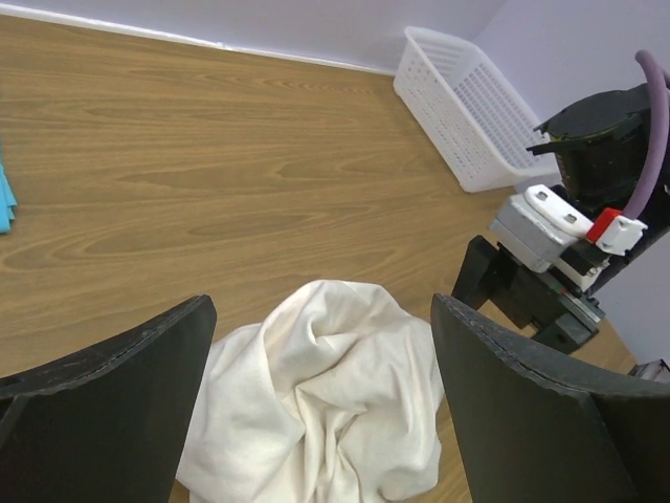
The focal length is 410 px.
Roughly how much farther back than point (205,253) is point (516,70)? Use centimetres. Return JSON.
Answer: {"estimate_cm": 42.7}
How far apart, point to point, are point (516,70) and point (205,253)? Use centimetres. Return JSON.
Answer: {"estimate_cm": 76.6}
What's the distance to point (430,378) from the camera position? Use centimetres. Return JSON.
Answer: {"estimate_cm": 32.5}
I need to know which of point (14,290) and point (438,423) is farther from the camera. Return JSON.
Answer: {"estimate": "point (438,423)"}
